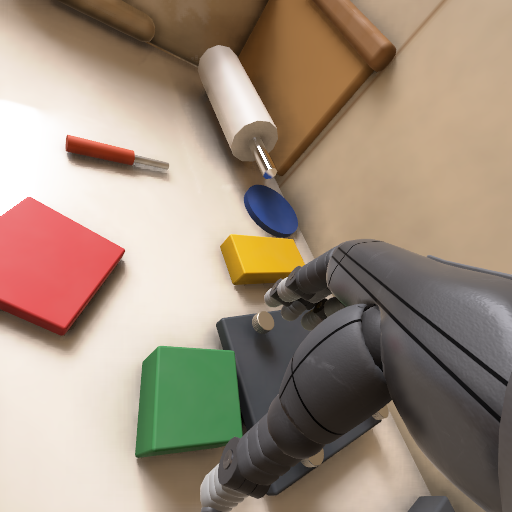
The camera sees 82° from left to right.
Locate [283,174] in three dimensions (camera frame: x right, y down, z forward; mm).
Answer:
(45, -132, 478)

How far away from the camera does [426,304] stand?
61mm

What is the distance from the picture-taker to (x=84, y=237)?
0.231 metres

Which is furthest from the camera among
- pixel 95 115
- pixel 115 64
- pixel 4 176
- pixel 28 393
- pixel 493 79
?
pixel 115 64

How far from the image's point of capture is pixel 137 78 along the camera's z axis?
42.4 centimetres

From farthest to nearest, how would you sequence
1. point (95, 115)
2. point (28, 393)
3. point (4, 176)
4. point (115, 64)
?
1. point (115, 64)
2. point (95, 115)
3. point (4, 176)
4. point (28, 393)

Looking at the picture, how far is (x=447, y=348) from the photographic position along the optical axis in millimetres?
53

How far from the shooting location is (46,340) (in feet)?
0.629

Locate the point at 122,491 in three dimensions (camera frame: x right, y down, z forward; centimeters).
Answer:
(-7.8, 13.8, 17.2)

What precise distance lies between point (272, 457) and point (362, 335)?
0.157 feet

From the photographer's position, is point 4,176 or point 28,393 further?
point 4,176

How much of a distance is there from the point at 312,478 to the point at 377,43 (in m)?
0.450

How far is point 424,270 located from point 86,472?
20.7 centimetres

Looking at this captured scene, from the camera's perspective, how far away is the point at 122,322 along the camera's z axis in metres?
0.225

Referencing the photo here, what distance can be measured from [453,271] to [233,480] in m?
0.089

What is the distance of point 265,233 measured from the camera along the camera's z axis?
394 millimetres

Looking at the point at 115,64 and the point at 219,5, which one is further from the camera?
the point at 219,5

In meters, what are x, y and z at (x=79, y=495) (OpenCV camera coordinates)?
(-0.097, 0.131, 0.162)

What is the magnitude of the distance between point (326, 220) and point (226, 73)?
25.7cm

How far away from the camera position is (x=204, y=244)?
0.319 meters

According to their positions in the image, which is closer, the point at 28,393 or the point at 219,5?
the point at 28,393

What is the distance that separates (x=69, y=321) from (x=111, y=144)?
8.35 inches

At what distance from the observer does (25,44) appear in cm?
33.2
